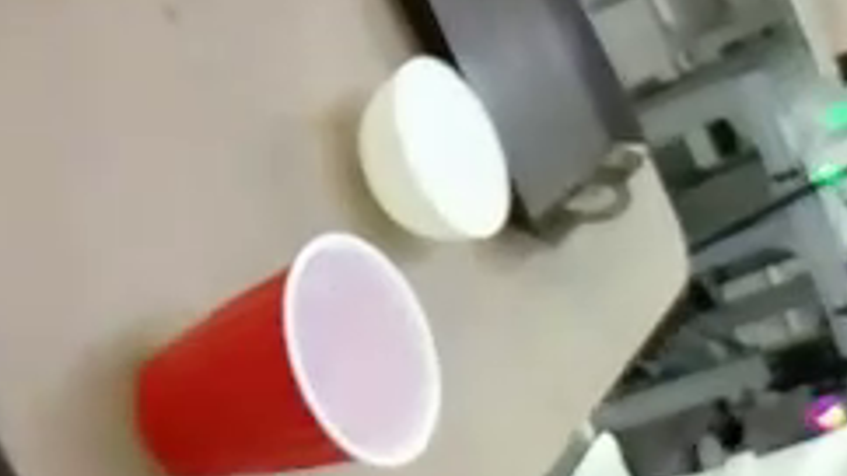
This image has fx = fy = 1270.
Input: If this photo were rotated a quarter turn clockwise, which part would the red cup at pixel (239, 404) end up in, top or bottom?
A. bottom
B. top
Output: B
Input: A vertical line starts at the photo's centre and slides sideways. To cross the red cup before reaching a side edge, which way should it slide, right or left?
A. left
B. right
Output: A
